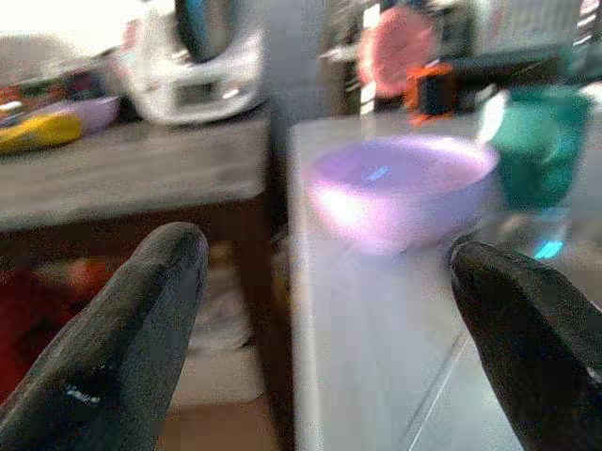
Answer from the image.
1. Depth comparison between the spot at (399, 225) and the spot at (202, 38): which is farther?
The spot at (202, 38)
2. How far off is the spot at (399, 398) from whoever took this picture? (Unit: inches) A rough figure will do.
7 inches
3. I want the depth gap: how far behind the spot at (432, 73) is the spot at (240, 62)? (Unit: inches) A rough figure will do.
7 inches
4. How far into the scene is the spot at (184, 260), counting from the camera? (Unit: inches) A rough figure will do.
3 inches
